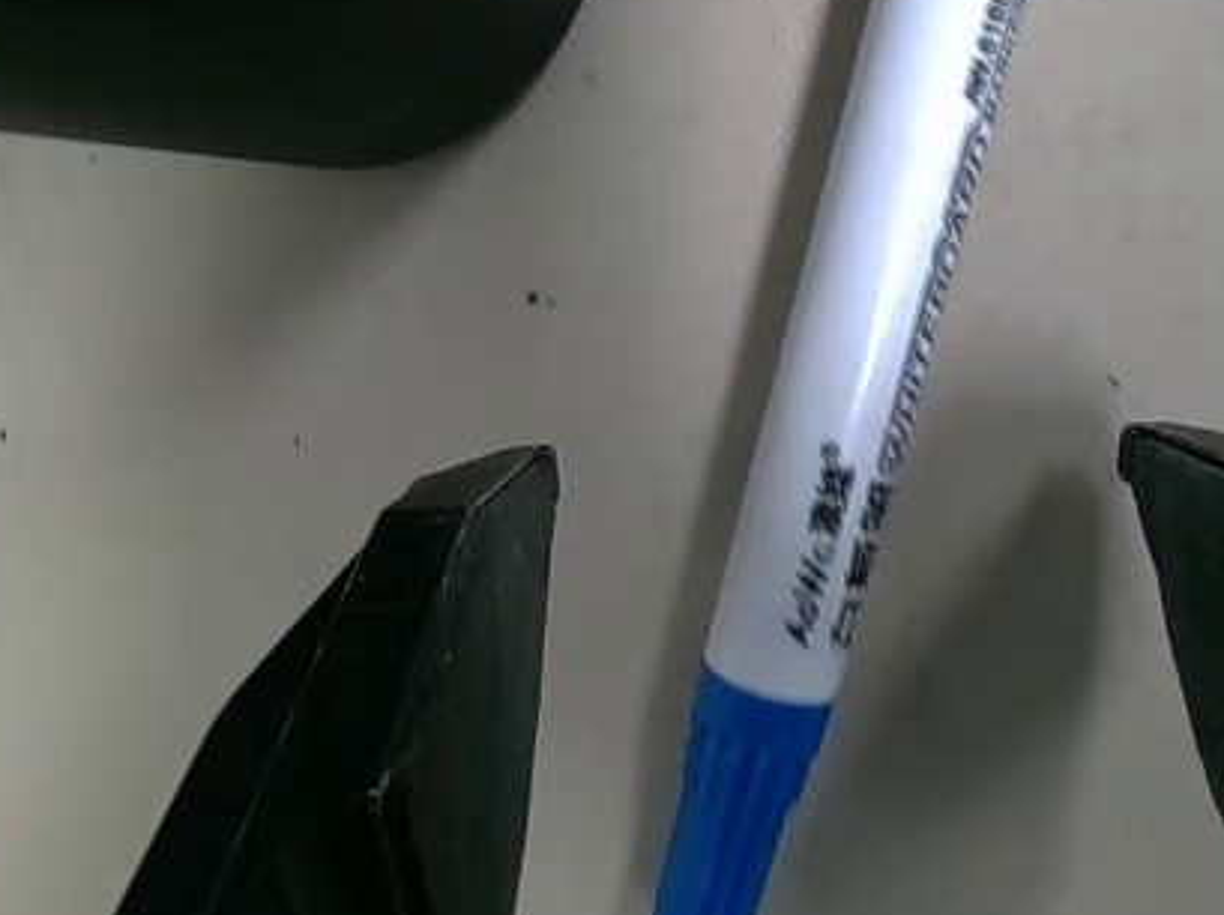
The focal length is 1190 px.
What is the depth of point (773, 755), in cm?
10.9
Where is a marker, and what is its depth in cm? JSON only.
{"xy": [899, 261], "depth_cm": 10.4}
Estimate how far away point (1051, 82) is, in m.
0.111
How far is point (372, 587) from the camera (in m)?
0.075
